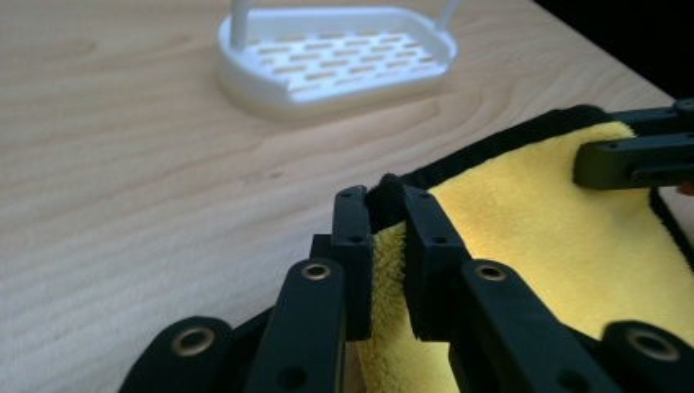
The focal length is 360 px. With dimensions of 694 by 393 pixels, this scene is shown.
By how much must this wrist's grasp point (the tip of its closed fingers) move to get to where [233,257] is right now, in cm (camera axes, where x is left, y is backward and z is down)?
(5.4, -2.7, 2.2)

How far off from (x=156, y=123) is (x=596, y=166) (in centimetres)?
19.8

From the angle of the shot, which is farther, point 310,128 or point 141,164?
point 310,128

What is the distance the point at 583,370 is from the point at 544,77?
34.7cm

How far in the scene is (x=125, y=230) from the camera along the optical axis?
13.2cm

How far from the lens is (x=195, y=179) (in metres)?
0.155

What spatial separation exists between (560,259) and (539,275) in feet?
0.043

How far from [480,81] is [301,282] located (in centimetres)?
27.1

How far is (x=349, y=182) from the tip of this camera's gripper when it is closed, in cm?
6.9

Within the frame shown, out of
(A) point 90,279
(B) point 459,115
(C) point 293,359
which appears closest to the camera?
(C) point 293,359

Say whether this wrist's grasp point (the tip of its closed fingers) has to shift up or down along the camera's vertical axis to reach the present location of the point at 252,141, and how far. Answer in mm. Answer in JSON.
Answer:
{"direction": "up", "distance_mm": 30}

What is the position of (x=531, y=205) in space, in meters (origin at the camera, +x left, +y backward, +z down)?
(-0.077, -0.149, 0.004)

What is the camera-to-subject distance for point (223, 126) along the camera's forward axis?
0.583 feet

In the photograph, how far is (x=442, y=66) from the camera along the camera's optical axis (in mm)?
249

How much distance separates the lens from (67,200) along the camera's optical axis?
0.133 m

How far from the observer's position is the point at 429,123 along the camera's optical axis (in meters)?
0.230

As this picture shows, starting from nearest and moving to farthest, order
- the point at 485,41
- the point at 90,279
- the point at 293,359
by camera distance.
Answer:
the point at 293,359 < the point at 90,279 < the point at 485,41

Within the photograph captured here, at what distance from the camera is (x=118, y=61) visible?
18.4 cm

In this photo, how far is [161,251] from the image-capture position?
13.2 centimetres

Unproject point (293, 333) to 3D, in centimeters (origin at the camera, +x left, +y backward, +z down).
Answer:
(0.8, -5.5, 2.1)

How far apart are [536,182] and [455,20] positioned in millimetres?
263

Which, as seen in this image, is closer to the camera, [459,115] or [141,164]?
[141,164]

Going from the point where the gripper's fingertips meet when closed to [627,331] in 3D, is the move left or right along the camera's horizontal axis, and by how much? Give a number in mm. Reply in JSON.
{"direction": "right", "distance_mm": 34}

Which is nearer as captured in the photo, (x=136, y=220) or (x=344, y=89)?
(x=136, y=220)

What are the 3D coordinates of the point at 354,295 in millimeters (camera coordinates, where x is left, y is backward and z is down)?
(-2, -79, 22)

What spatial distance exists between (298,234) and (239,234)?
24 millimetres

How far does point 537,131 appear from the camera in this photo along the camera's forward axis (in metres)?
0.152
